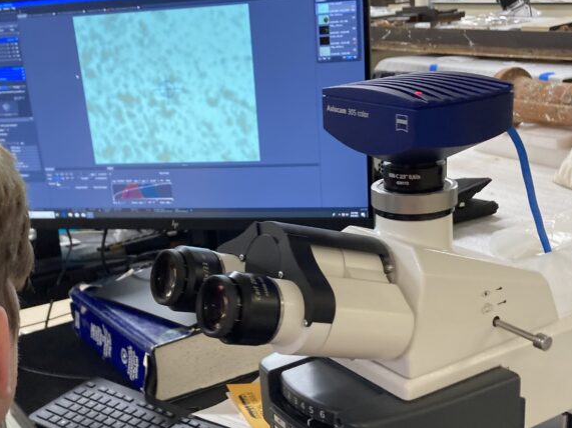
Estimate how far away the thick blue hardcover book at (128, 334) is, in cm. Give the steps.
Edge pixels: (70, 291), (182, 337)
Real size ≈ 18.1 cm
Apparent size = √((182 - 70)² + (337 - 291)²) = 121 px
Focal length ≈ 780 px
Distance = focal length · real size / apparent size = 780 · 18.1 / 121 = 116.7 cm
